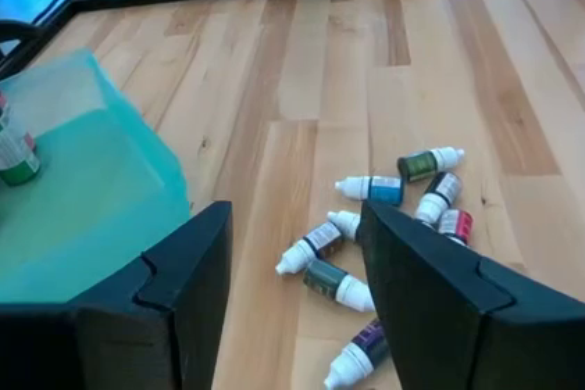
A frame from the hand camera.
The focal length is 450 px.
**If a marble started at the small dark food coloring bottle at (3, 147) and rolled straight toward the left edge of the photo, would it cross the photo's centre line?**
no

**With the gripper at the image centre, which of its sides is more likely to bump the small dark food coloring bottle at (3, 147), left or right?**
left

